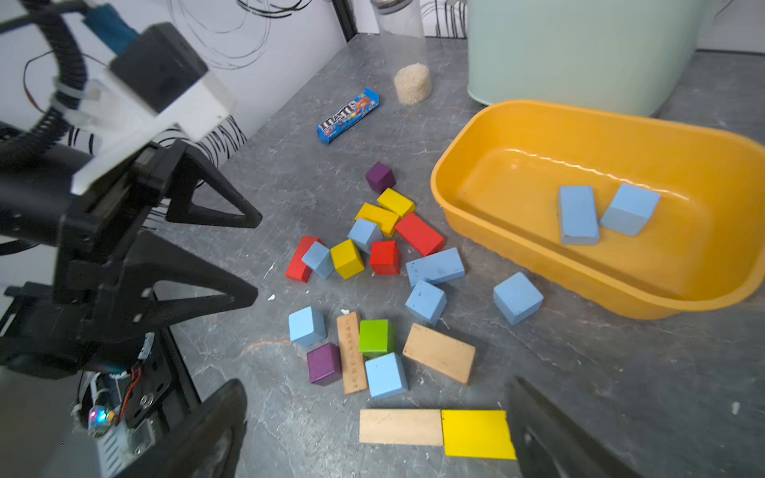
Input: Along the hand's own axes, what displacement gets it to the yellow brick at column 475, row 432 (cm)?
Output: Right: 8.1 cm, down: 14.0 cm, forward: 6.6 cm
Input: Is the blue cube at column 385, row 374 left or right of the gripper, and by how much (cm)?
Output: Right: 0.8 cm
Input: how far away is the blue cube at column 385, row 374 from the camera in this shot
Give it in cm.
Output: Approx. 24.6 cm
